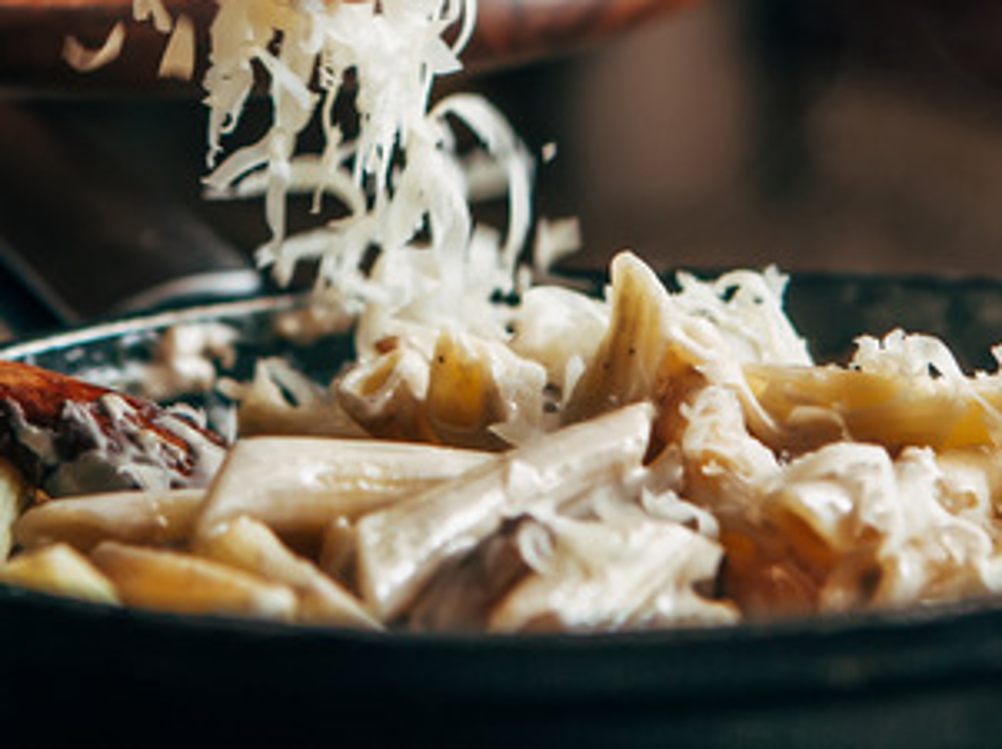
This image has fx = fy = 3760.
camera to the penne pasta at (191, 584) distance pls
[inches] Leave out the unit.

18.5

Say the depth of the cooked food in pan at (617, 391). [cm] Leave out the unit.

52.7

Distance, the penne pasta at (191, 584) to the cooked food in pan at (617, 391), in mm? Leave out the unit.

84

